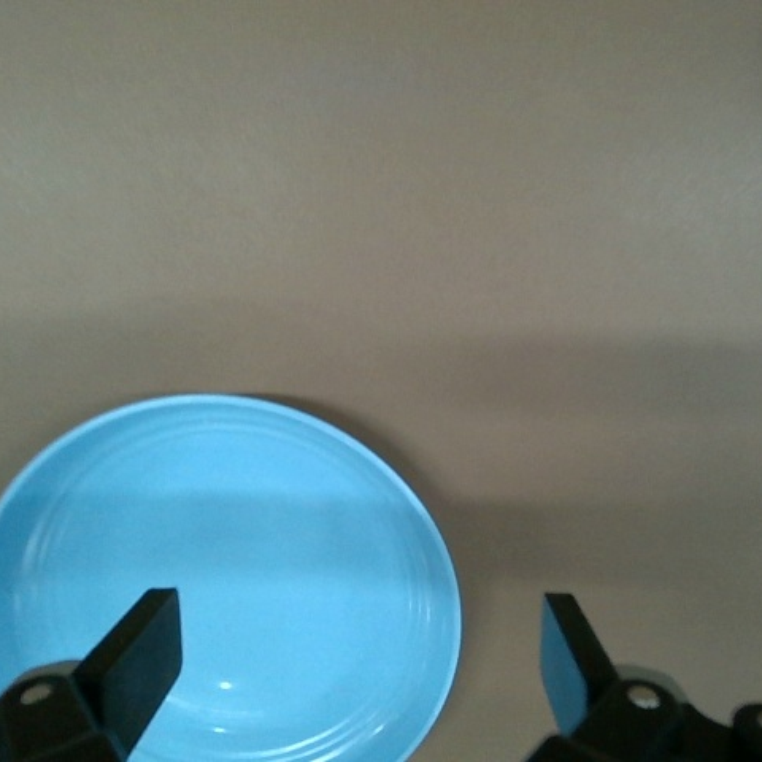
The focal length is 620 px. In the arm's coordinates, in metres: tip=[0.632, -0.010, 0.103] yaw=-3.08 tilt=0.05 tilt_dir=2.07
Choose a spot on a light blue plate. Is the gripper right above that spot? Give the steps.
Light blue plate: at (305, 562)
Going straight down, the gripper lands at: (374, 492)
Error right in the picture ≈ -0.030 m
Error up in the picture ≈ -0.034 m
Picture right, in the arm's axes = (cos(yaw), sin(yaw)) = (cos(-3.08), sin(-3.08)) = (-0.998, -0.062)
Picture up, in the arm's axes = (-sin(yaw), cos(yaw)) = (0.062, -0.998)
Move = error right * picture right + error up * picture up = -0.030 * (-0.998, -0.062) + (-0.034) * (0.062, -0.998) = (0.028, 0.036) m
Goal = tip + move = (0.632, -0.010) + (0.028, 0.036) = (0.660, 0.026) m
Length of the move = sqrt(0.028^2 + 0.036^2) = 0.046 m
Lined up (within 0.02 m)? 0.046 >= 0.02, so no
